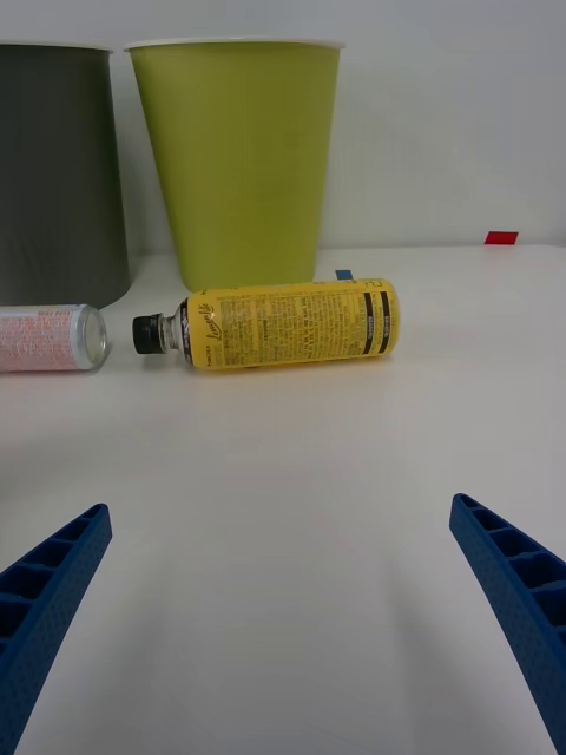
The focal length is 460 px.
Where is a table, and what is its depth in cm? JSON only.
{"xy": [284, 473], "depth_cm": 28.3}
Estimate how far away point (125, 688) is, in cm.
18.4
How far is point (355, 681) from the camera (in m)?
0.18
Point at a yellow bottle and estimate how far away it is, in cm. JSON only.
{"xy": [289, 323], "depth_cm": 34.6}
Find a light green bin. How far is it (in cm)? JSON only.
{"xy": [237, 152], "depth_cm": 40.5}
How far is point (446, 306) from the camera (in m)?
0.48
